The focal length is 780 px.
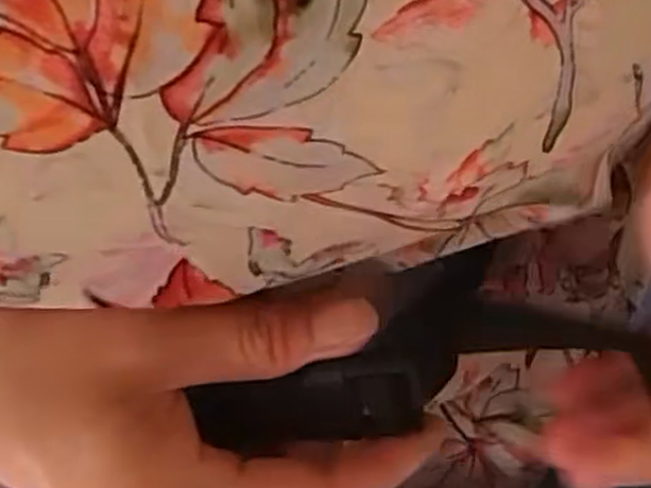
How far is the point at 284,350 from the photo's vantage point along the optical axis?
20.1cm

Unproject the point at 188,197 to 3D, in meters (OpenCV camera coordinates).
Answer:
(-0.025, -0.008, 0.161)

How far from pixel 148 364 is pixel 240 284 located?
0.094ft

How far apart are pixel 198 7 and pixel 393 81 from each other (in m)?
0.035

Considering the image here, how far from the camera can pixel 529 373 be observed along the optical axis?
266 mm

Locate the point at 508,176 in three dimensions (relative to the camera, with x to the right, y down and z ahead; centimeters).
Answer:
(4.0, -1.5, 17.0)

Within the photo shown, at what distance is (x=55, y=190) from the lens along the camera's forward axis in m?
0.157

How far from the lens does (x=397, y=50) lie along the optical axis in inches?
5.79

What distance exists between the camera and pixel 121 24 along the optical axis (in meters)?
0.142

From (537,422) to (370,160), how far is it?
0.145 meters

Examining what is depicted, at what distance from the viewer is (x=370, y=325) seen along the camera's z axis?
20.1cm

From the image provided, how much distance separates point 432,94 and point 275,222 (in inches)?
1.69

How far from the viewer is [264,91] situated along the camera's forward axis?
5.89 inches

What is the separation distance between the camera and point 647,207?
19.4cm

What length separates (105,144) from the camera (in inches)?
5.99

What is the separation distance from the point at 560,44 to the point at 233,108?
62 millimetres

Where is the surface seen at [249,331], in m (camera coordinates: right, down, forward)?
(-0.017, 0.022, 0.199)
